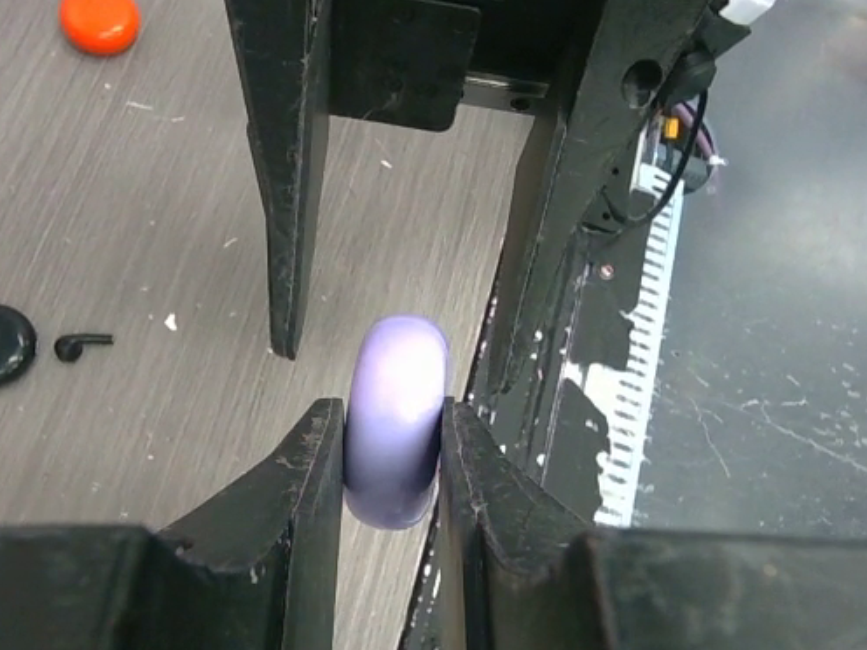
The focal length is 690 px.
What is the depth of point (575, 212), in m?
0.156
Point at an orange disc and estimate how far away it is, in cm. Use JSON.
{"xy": [100, 18], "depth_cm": 44.5}
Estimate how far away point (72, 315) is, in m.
0.411
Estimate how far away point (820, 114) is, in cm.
59.1
